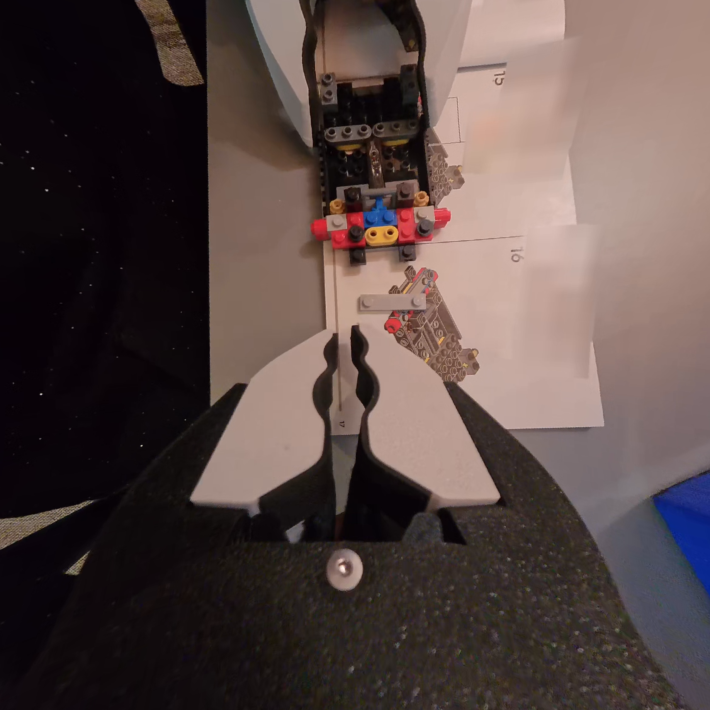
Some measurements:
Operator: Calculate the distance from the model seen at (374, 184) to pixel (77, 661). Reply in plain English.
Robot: The distance from the model seen at (374, 184) to pixel (77, 661) is 6.9 in.
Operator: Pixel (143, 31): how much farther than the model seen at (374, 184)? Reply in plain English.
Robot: Measured from the camera, pixel (143, 31) sits behind the model seen at (374, 184) by 1.8 in.
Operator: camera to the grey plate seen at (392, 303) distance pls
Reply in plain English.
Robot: The picture puts the grey plate seen at (392, 303) at a depth of 6.2 in.
